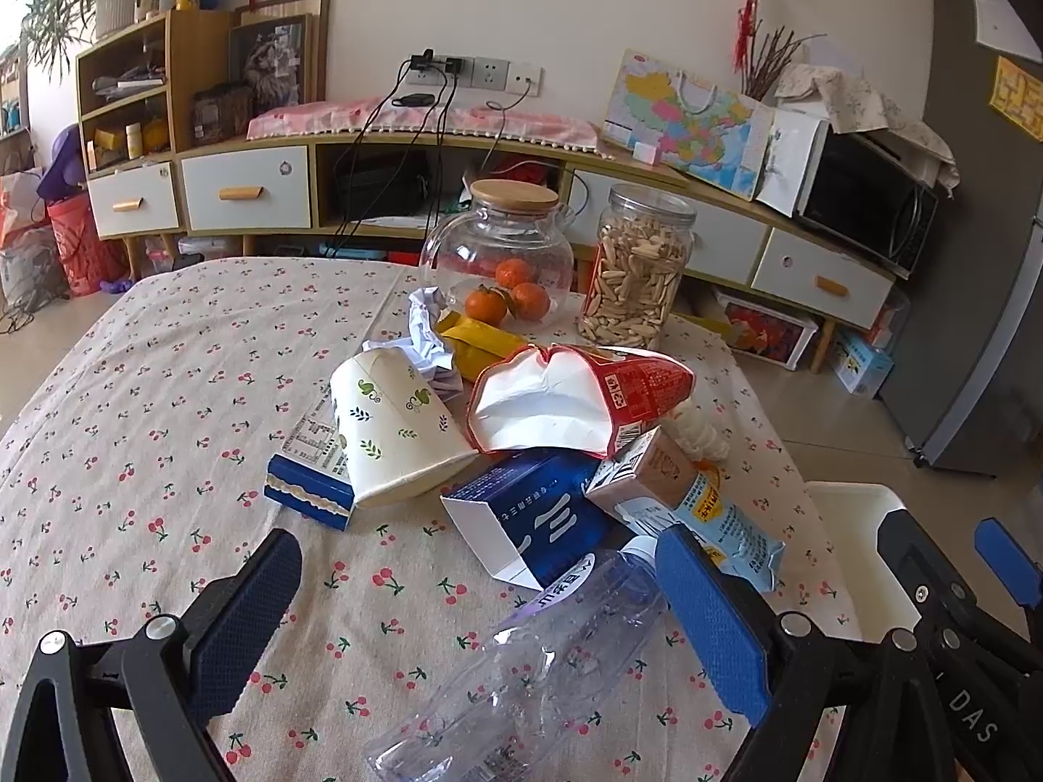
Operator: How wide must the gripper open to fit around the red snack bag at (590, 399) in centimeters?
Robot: About 5.3 centimeters.
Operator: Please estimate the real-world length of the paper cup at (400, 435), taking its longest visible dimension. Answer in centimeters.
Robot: About 8.8 centimeters.
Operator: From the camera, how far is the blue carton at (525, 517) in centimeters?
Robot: About 21.7 centimeters.
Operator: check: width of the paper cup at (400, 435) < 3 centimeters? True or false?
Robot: False.
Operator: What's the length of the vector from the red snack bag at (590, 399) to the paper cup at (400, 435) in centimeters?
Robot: About 10.2 centimeters.
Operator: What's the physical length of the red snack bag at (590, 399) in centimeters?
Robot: About 12.1 centimeters.
